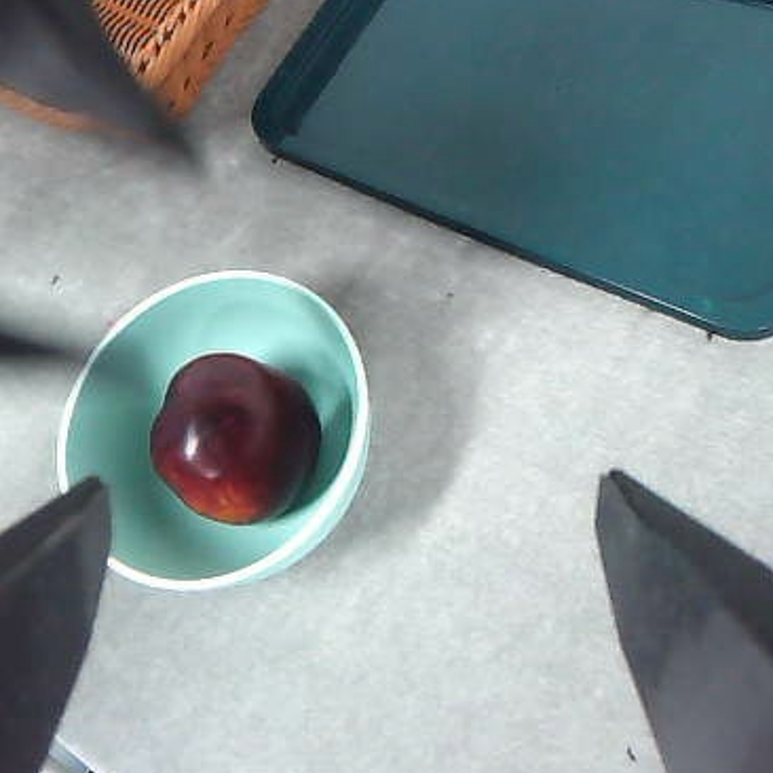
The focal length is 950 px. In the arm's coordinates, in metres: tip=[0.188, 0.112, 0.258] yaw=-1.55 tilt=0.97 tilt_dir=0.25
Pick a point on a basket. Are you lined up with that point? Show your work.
Basket: at (170, 24)
Spot straight below the gripper: (574, 732)
Gap right in the picture ≈ -0.140 m
Gap up in the picture ≈ 0.289 m
Picture right, in the arm's axes = (cos(yaw), sin(yaw)) = (cos(-1.55), sin(-1.55)) = (0.021, -1.000)
Picture up, in the arm's axes = (-sin(yaw), cos(yaw)) = (1.000, 0.021)
Move = gap right · picture right + gap up · picture up = -0.140 · (0.021, -1.000) + 0.289 · (1.000, 0.021) = (0.286, 0.146) m
Target = tip + move = (0.188, 0.112) + (0.286, 0.146) = (0.474, 0.258) m
Length of the move = √(0.286² + 0.146²) = 0.321 m
Lined up (within 0.02 m)? 0.321 ≥ 0.02, so no
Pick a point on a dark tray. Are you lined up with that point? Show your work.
Dark tray: at (662, 129)
Spot straight below the gripper: (574, 732)
Gap right in the picture ≈ 0.065 m
Gap up in the picture ≈ 0.230 m
Picture right, in the arm's axes = (cos(yaw), sin(yaw)) = (cos(-1.55), sin(-1.55)) = (0.021, -1.000)
Picture up, in the arm's axes = (-sin(yaw), cos(yaw)) = (1.000, 0.021)
Move = gap right · picture right + gap up · picture up = 0.065 · (0.021, -1.000) + 0.230 · (1.000, 0.021) = (0.231, -0.060) m
Target = tip + move = (0.188, 0.112) + (0.231, -0.060) = (0.419, 0.052) m
Length of the move = √(0.231² + (-0.060)²) = 0.239 m
Lined up (within 0.02 m)? 0.239 ≥ 0.02, so no
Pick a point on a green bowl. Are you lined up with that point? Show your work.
Green bowl: at (258, 315)
Spot straight below the gripper: (574, 732)
Gap right in the picture ≈ -0.108 m
Gap up in the picture ≈ 0.156 m
Picture right, in the arm's axes = (cos(yaw), sin(yaw)) = (cos(-1.55), sin(-1.55)) = (0.021, -1.000)
Picture up, in the arm's axes = (-sin(yaw), cos(yaw)) = (1.000, 0.021)
Move = gap right · picture right + gap up · picture up = -0.108 · (0.021, -1.000) + 0.156 · (1.000, 0.021) = (0.154, 0.111) m
Target = tip + move = (0.188, 0.112) + (0.154, 0.111) = (0.342, 0.223) m
Length of the move = √(0.154² + 0.111²) = 0.190 m
Lined up (within 0.02 m)? 0.190 ≥ 0.02, so no
